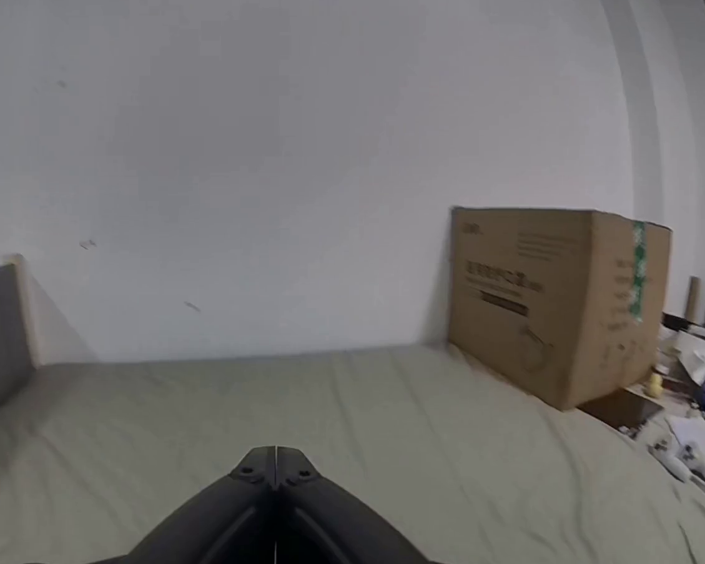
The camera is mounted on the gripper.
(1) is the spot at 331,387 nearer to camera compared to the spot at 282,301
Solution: yes
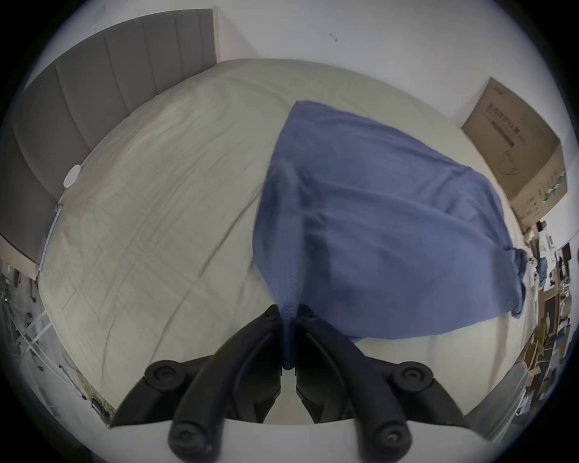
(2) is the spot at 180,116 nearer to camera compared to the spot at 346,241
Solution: no
